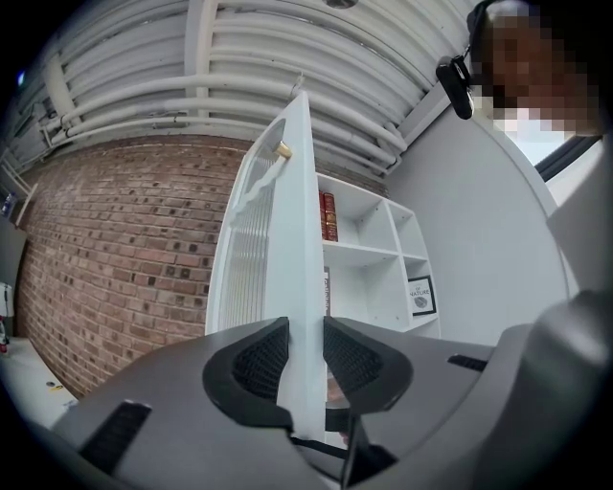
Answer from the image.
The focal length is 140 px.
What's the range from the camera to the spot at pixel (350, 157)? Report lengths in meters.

1.132 meters.

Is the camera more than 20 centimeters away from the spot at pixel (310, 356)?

No.

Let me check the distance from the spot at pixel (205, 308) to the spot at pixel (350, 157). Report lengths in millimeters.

1458 millimeters.

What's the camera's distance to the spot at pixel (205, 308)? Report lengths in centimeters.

50.1 centimeters.

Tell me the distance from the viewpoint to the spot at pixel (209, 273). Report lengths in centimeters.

55.8 centimeters.

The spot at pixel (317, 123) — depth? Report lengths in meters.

0.838 meters.

